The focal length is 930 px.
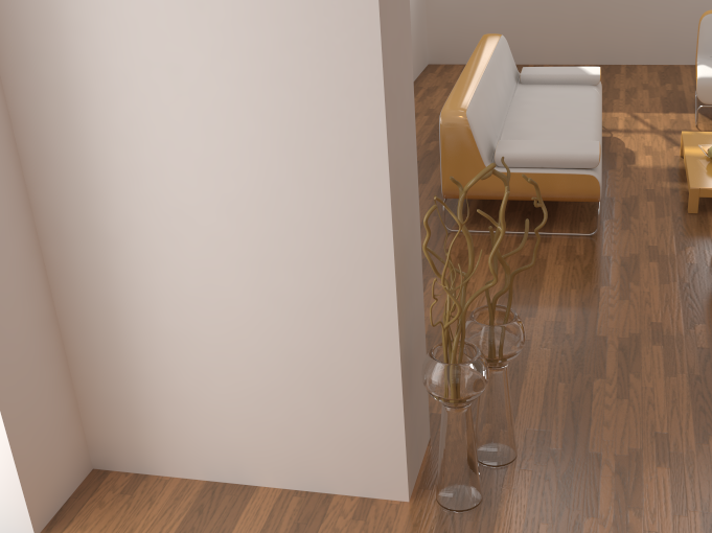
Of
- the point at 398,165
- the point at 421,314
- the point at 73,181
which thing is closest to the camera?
the point at 398,165

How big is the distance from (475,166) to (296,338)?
218 cm

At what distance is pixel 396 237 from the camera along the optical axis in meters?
2.62

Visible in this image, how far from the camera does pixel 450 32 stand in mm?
8244

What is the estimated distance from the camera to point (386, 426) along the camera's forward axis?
287cm

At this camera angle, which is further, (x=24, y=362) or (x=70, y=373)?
(x=70, y=373)

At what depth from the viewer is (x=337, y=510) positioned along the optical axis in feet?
9.72

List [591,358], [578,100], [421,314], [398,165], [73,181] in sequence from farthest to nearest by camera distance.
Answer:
1. [578,100]
2. [591,358]
3. [421,314]
4. [73,181]
5. [398,165]

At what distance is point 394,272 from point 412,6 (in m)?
5.52

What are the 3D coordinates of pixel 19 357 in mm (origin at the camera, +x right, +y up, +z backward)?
(-1005, -273, -2842)

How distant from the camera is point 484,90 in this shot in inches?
203

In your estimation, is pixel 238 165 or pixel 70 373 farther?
pixel 70 373

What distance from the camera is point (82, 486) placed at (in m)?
3.19

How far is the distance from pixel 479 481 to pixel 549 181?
2.15 meters

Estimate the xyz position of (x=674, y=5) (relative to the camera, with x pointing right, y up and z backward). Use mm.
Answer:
(2680, 2194, -7634)

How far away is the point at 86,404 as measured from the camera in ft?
10.3

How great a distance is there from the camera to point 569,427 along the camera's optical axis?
10.7 feet

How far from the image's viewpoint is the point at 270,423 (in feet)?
9.78

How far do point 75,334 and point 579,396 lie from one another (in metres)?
1.80

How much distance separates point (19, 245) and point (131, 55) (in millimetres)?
689

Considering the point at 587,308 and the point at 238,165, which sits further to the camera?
the point at 587,308

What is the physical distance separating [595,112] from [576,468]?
3.02m

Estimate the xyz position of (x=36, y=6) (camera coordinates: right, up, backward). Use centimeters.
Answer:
(-87, 71, -257)
